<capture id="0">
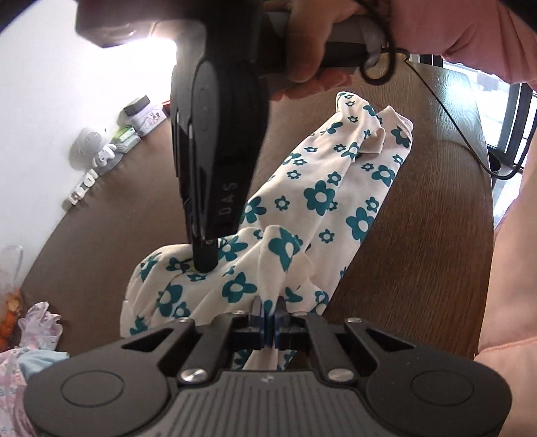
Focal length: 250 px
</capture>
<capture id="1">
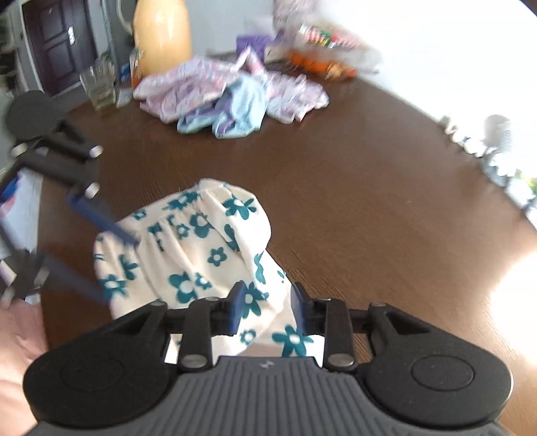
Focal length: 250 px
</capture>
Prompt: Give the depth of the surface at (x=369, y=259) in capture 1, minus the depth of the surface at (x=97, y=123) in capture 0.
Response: -24 cm

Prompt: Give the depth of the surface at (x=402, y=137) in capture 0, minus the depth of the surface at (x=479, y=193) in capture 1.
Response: -9 cm

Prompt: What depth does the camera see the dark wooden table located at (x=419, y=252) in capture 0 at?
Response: approximately 18 cm

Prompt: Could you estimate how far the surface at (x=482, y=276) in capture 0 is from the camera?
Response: approximately 14 cm

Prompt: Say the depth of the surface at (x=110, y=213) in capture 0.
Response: approximately 38 cm

